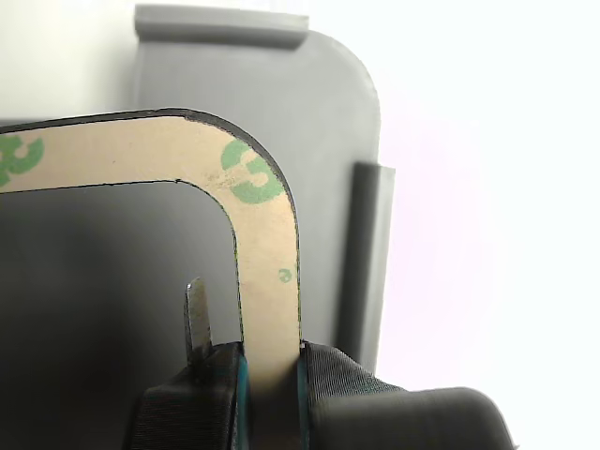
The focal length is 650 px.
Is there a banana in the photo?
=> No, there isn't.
Pixel column 255, row 60 and pixel column 573, row 88: which is further from the camera?
=> pixel column 573, row 88
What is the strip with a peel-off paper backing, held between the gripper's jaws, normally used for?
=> Sticking or sealing things together
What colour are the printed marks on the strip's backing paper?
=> The printed marks are green.
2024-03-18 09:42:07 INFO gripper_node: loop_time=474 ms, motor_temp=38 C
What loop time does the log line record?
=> 474 ms
Is the camera more than 50 cm away from pixel column 88, row 52?
=> nope
closer to camera: pixel column 489, row 55 or the spot located at column 324, row 104?
=> the spot located at column 324, row 104
